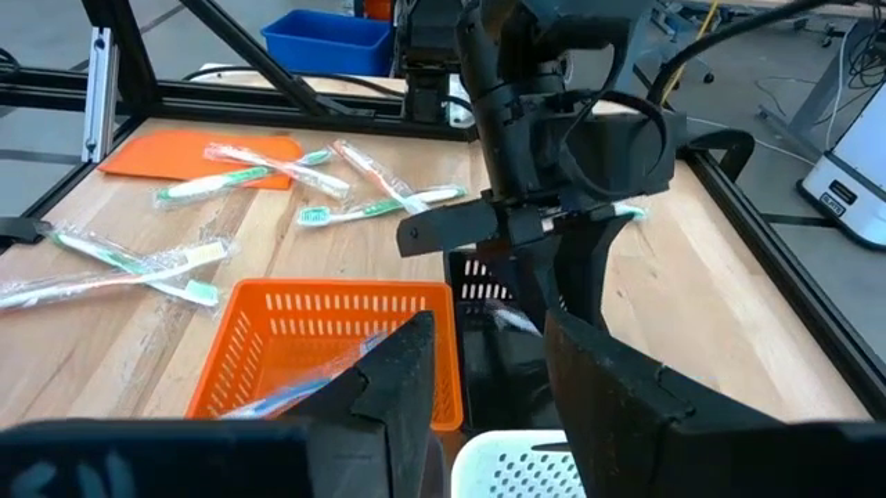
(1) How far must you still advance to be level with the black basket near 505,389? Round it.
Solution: 18 cm.
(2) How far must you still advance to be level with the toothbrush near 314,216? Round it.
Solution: 34 cm.
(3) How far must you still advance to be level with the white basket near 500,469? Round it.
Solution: 8 cm.
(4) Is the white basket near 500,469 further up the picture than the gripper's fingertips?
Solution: No.
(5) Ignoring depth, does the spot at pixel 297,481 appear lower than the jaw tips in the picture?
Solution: Yes.
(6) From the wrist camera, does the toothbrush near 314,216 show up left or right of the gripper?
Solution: Left.
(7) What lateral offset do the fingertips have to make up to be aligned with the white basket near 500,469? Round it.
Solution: Right 2 cm.
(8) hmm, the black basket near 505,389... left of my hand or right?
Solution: Right.
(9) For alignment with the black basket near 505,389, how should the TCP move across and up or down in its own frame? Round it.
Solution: Right 3 cm, down 16 cm.
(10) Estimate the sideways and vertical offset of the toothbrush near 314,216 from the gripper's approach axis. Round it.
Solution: Left 14 cm, down 7 cm.
